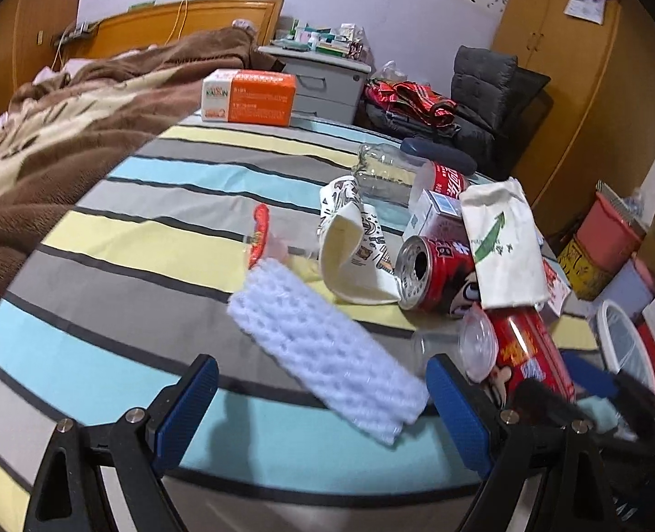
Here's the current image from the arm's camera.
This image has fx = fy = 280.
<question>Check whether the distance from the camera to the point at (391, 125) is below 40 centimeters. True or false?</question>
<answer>false</answer>
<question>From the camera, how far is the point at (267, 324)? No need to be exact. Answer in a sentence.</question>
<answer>The distance between the lens and the point at (267, 324) is 13 centimeters.</answer>
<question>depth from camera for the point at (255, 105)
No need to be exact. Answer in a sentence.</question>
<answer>The camera sees the point at (255, 105) at a depth of 33 centimeters.</answer>
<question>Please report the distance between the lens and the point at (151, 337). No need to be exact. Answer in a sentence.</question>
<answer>The point at (151, 337) lies at roughly 13 centimeters from the camera.</answer>
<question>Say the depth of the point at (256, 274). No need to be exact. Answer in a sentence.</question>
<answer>The point at (256, 274) is at a depth of 14 centimeters.</answer>
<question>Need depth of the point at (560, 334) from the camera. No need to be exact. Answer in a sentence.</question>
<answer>Along the camera's viewing axis, the point at (560, 334) is 21 centimeters out.</answer>
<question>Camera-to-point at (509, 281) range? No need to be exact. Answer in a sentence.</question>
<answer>Along the camera's viewing axis, the point at (509, 281) is 14 centimeters out.</answer>
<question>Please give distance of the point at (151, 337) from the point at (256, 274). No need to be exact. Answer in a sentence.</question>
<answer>The distance of the point at (151, 337) from the point at (256, 274) is about 7 centimeters.</answer>
